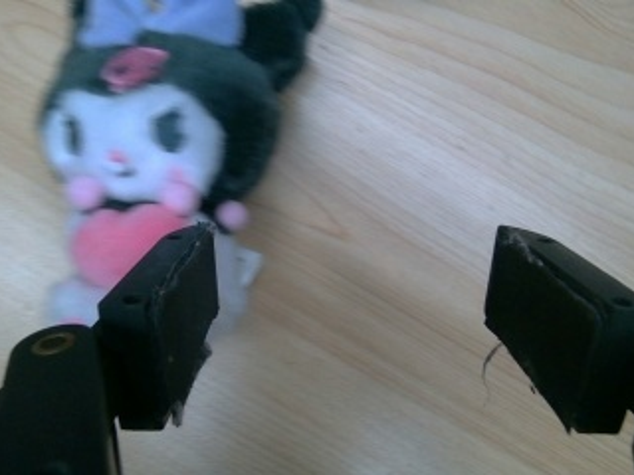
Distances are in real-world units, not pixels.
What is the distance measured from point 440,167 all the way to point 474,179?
0.58 inches

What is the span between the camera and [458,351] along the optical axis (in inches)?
6.63

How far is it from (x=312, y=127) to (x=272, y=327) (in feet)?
0.26

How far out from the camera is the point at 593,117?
0.18m

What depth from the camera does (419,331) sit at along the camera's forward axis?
0.550 ft

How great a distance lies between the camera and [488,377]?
169mm

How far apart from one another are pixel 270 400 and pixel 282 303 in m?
0.04

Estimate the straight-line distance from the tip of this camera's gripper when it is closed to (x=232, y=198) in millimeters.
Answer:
45

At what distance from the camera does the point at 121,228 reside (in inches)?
4.57

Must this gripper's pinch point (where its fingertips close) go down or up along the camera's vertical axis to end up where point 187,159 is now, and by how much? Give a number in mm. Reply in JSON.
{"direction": "up", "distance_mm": 28}

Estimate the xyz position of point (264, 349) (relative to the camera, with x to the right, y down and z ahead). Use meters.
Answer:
(-0.020, 0.042, 0.163)

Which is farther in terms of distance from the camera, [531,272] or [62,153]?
[62,153]

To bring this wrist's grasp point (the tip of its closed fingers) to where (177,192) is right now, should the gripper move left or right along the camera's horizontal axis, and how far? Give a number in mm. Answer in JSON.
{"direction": "left", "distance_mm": 47}

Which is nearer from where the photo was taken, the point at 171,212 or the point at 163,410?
the point at 163,410

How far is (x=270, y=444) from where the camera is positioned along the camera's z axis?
6.31 inches

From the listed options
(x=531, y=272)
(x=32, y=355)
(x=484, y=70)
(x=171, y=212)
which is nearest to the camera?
(x=32, y=355)

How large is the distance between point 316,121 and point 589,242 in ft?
0.40

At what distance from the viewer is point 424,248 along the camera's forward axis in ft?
0.56

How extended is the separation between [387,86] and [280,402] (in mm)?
131

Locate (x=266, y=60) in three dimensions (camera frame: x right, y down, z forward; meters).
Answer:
(-0.016, -0.056, 0.134)

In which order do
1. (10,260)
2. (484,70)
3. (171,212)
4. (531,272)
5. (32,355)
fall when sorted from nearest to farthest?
(32,355) → (531,272) → (171,212) → (10,260) → (484,70)

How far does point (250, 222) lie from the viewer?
166 millimetres

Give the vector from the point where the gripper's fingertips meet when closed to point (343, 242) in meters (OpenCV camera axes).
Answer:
(0.002, -0.005, 0.056)

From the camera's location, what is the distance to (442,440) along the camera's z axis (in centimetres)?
16.6

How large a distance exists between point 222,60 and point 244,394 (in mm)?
116

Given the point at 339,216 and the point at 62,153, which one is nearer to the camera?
the point at 62,153

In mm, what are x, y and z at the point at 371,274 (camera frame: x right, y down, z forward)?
(21, 14, 168)
